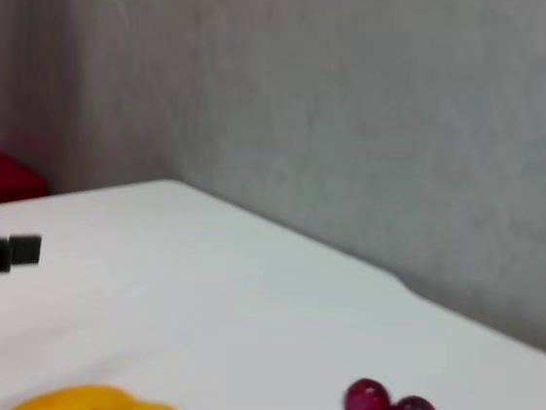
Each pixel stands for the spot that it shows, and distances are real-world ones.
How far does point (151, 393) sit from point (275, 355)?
0.368ft

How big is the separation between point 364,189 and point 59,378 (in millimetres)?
410

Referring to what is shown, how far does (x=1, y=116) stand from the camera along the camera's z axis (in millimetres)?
1349

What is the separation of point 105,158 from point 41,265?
50.9 cm

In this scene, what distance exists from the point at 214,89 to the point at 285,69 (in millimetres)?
139

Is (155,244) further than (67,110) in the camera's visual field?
No

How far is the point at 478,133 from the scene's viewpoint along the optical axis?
23.50 inches

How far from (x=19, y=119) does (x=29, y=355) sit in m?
0.953

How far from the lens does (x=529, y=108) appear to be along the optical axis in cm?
55.6

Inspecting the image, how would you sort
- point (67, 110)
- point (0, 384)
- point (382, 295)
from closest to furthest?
point (0, 384)
point (382, 295)
point (67, 110)

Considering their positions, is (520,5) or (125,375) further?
(520,5)

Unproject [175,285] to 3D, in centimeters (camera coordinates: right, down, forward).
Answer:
(-9.9, 8.2, 60.3)

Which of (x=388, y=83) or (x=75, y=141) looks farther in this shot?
(x=75, y=141)

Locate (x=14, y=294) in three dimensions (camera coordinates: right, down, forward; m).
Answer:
(-0.233, 0.081, 0.546)

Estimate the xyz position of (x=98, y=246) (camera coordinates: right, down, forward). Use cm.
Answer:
(-19.5, 4.7, 67.2)

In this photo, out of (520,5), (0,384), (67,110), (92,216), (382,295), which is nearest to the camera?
(0,384)

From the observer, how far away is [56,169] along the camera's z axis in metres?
1.221

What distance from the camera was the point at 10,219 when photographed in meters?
0.719

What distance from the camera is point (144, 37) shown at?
937mm

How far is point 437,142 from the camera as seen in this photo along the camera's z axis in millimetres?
630

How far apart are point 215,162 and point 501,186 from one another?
43.5 centimetres

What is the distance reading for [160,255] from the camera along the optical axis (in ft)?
2.192

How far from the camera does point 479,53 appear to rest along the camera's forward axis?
0.577 metres
